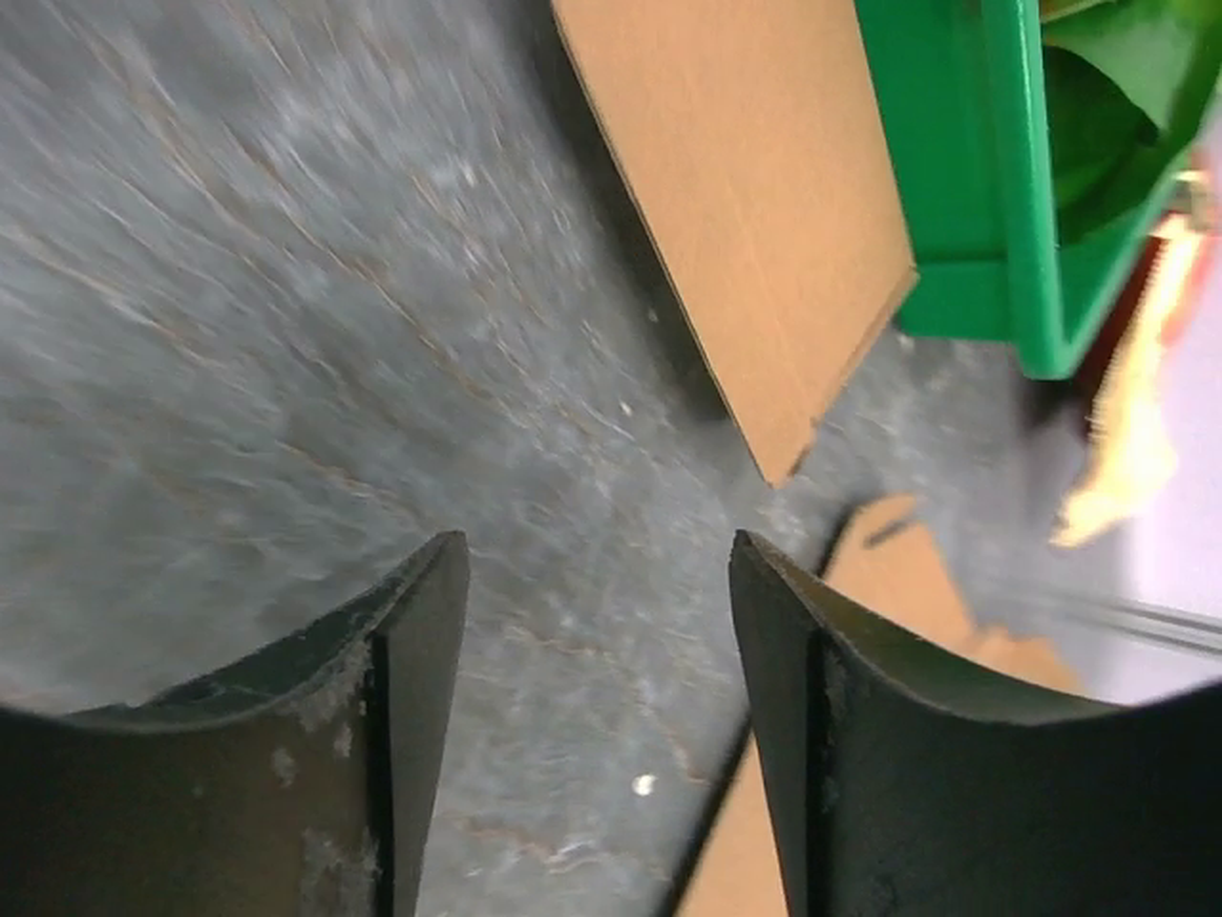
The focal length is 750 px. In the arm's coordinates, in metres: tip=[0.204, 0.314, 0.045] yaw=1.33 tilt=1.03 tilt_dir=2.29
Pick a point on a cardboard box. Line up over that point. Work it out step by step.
Cardboard box: at (736, 109)
Where the gripper would land: (500, 529)
Error right in the image ≈ 0.046 m
Error up in the image ≈ 0.096 m
Image right, in the arm's axes = (cos(yaw), sin(yaw)) = (cos(1.33), sin(1.33)) = (0.238, 0.971)
Image up, in the arm's axes = (-sin(yaw), cos(yaw)) = (-0.971, 0.238)
Move = error right · image right + error up · image up = 0.046 · (0.238, 0.971) + 0.096 · (-0.971, 0.238) = (-0.082, 0.068) m
New position = tip + move = (0.204, 0.314) + (-0.082, 0.068) = (0.122, 0.382) m
Distance to move = √((-0.082)² + 0.068²) = 0.107 m
Lined up before moving (within 0.02 m)? 0.107 ≥ 0.02, so no
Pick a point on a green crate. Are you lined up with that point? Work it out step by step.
Green crate: at (957, 65)
Where the gripper would land: (500, 529)
Error right in the image ≈ 0.136 m
Error up in the image ≈ 0.127 m
Image right, in the arm's axes = (cos(yaw), sin(yaw)) = (cos(1.33), sin(1.33)) = (0.238, 0.971)
Image up, in the arm's axes = (-sin(yaw), cos(yaw)) = (-0.971, 0.238)
Move = error right · image right + error up · image up = 0.136 · (0.238, 0.971) + 0.127 · (-0.971, 0.238) = (-0.091, 0.162) m
New position = tip + move = (0.204, 0.314) + (-0.091, 0.162) = (0.113, 0.476) m
Distance to move = √((-0.091)² + 0.162²) = 0.186 m
Lined up (within 0.02 m)? 0.186 ≥ 0.02, so no
